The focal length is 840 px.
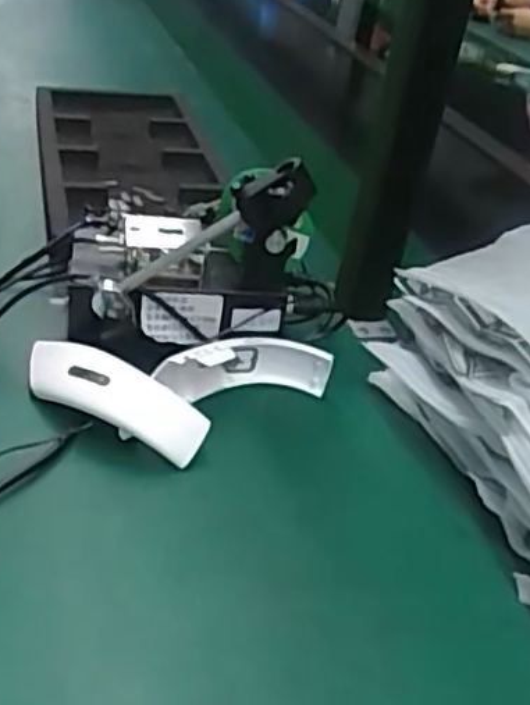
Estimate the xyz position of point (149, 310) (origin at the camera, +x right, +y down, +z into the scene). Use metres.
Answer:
(-0.096, -0.035, 0.695)

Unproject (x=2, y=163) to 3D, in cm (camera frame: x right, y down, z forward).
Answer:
(-33.5, -24.1, 104.0)

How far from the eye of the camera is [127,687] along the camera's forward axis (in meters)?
0.48

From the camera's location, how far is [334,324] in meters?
0.78

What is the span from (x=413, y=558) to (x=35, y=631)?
25.7cm

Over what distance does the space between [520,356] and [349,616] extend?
215 millimetres

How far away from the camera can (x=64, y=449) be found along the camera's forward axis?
0.62 meters

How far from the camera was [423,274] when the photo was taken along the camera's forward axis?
696 millimetres

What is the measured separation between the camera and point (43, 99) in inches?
43.92

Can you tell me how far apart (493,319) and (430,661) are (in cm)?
24.1

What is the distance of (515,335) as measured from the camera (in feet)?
1.98

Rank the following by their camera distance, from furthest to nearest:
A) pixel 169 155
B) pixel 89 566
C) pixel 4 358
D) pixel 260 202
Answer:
pixel 169 155 → pixel 4 358 → pixel 260 202 → pixel 89 566

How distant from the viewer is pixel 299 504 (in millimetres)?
613

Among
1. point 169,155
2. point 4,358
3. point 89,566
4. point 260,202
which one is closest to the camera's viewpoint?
point 89,566

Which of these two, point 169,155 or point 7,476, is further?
point 169,155

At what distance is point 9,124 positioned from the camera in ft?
3.76

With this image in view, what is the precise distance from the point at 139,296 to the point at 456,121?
1.18m

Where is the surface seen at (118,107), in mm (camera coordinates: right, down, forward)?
(-210, -352, 1176)

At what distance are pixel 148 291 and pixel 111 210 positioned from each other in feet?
0.92

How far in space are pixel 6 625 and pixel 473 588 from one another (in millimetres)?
303

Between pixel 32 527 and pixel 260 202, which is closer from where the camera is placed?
pixel 32 527

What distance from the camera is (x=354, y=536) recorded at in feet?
1.96

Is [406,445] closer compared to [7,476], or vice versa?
[7,476]
